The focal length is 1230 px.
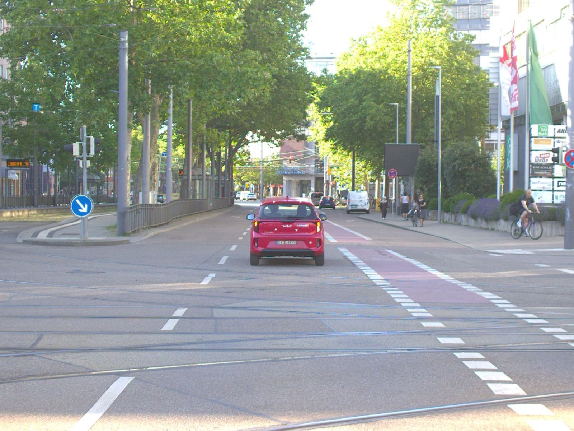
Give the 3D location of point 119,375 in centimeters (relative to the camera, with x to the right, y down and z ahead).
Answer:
(-143, 135, 1046)

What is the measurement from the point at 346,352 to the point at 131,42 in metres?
29.7

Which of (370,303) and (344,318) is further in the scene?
(370,303)

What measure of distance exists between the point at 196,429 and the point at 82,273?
1544cm

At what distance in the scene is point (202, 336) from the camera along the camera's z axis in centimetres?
1351

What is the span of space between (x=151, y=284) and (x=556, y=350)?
968cm

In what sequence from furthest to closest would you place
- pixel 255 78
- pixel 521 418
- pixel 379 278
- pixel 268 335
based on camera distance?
pixel 255 78 → pixel 379 278 → pixel 268 335 → pixel 521 418

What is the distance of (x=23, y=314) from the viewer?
15.5 metres

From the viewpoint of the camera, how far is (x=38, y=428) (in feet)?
26.6

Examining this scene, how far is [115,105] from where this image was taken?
135ft

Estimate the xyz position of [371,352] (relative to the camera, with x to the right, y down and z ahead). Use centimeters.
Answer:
(85, 137, 1239)

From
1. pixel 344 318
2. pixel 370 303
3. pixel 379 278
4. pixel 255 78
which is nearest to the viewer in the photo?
pixel 344 318

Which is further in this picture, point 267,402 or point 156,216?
point 156,216

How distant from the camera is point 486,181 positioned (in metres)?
65.9

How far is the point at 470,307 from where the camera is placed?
56.8 ft

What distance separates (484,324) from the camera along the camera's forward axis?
15.2 meters

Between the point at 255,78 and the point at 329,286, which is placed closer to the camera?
the point at 329,286

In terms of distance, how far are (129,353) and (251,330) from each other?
227 centimetres

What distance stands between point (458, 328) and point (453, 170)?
6275 cm

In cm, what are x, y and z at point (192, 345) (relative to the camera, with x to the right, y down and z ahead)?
(-97, 132, 1265)

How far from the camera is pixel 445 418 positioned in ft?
28.8

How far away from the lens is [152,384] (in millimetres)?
10067

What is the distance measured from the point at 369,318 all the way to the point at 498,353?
3.54 m
